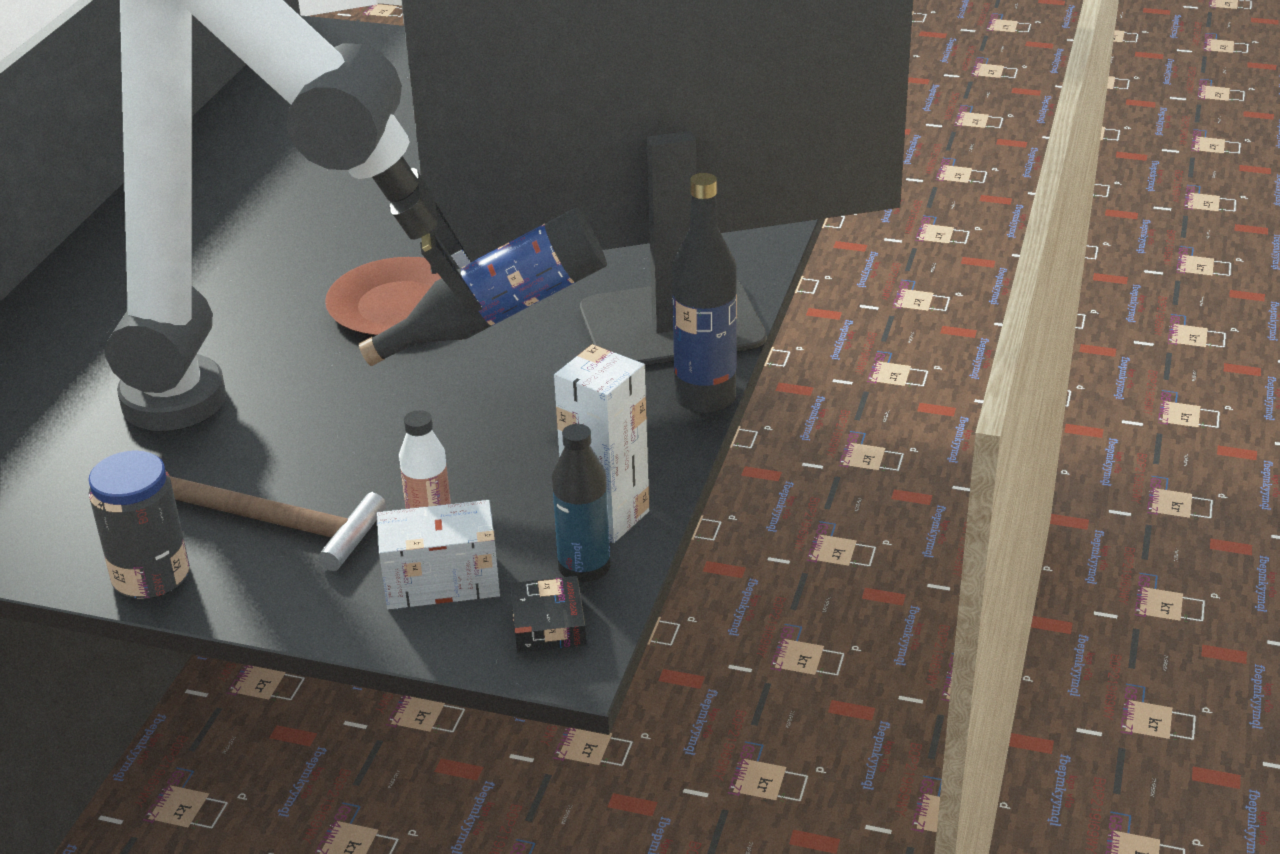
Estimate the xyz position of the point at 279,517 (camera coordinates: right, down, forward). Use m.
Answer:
(-0.407, 0.102, 2.118)

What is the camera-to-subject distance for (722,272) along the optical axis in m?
2.182

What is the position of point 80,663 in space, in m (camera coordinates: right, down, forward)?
(-0.859, 0.363, 2.883)

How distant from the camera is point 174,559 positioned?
79.84 inches

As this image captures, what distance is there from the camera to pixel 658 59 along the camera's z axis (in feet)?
7.280

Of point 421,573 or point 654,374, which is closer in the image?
point 421,573

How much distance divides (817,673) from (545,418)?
1055mm

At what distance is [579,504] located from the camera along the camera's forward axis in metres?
1.978

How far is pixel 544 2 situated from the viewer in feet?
7.037

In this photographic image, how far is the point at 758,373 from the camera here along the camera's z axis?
7.824ft

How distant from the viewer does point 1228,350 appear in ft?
12.780

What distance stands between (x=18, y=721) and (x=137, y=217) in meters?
0.958

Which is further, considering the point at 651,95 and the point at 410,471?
the point at 651,95

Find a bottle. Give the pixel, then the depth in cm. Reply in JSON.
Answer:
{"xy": [498, 286], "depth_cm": 213.6}

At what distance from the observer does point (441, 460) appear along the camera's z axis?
80.58 inches

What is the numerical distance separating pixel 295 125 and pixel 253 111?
1.051 meters

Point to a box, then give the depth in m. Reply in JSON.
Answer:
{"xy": [548, 614], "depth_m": 1.958}

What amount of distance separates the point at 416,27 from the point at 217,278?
0.604 m

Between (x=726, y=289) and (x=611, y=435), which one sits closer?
(x=611, y=435)
